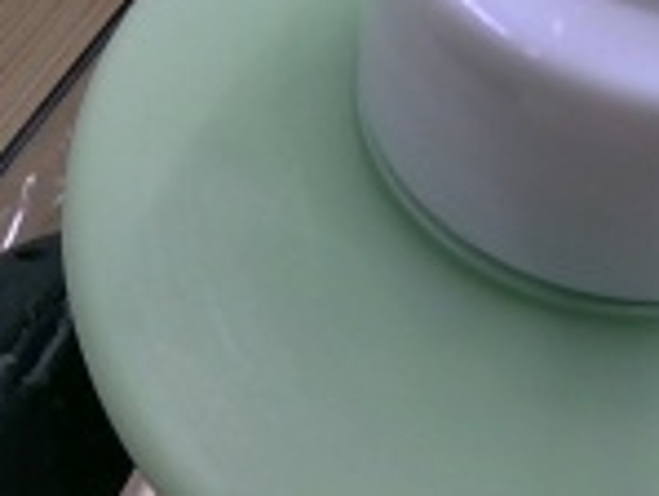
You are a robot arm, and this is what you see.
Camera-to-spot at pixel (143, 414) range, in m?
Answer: 0.065m
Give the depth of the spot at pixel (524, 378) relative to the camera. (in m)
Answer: 0.063m
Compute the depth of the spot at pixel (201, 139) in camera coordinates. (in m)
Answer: 0.074m
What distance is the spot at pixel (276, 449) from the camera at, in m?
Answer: 0.063m
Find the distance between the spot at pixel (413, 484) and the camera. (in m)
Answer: 0.061m
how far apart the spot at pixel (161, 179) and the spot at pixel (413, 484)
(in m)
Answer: 0.029m
